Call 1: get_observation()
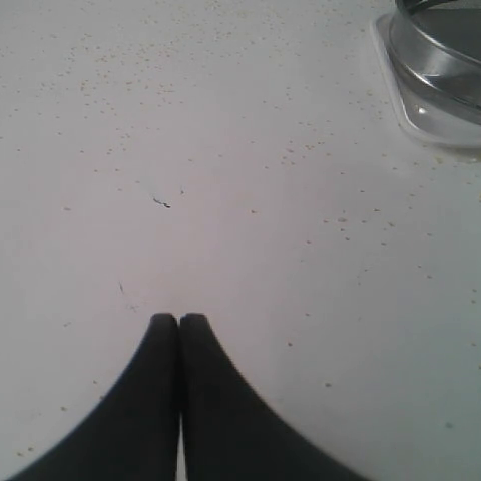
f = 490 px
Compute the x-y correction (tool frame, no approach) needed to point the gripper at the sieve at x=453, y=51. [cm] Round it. 18 centimeters to the right and 6 centimeters up to line up with the sieve at x=453, y=51.
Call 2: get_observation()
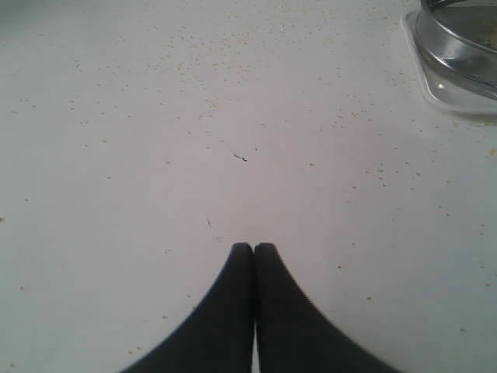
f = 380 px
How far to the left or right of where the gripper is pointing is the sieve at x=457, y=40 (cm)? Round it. Roughly 18 centimeters to the right.
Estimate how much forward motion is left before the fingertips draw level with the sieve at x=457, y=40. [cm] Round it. Around 25 centimeters to go.
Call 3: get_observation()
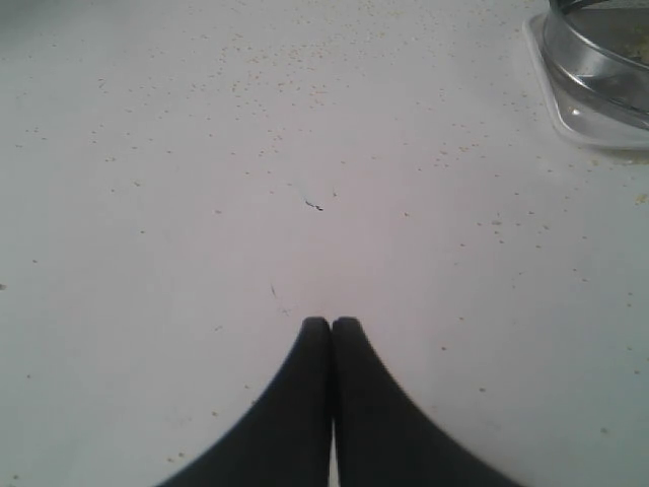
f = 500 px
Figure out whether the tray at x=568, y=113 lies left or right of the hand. Easy: right.
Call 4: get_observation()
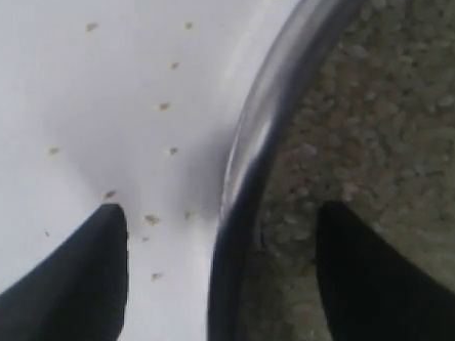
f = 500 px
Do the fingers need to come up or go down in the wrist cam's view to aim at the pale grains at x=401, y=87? It has to go up to point at the pale grains at x=401, y=87.
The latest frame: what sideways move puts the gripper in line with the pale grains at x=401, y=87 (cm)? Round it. Probably 4 centimeters to the right.
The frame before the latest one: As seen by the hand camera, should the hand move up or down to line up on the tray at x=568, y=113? Move the hand up.
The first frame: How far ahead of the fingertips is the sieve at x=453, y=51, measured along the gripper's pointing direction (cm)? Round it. About 24 centimeters, forward only.
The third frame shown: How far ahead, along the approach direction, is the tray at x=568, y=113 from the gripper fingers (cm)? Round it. The tray at x=568, y=113: 27 centimeters.
